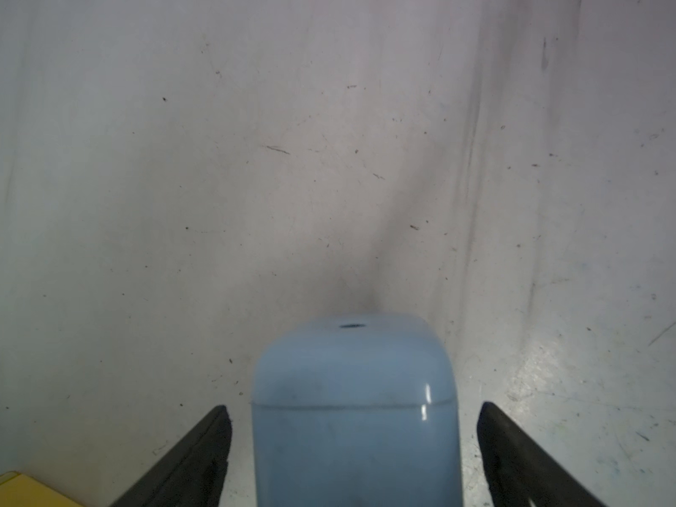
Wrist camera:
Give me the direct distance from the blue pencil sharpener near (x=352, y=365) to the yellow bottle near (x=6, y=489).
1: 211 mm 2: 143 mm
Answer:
1
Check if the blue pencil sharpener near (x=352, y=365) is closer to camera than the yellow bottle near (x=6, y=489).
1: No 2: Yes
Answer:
2
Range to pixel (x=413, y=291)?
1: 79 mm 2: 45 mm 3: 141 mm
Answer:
3
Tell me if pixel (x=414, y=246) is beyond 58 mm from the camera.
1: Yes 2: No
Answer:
1
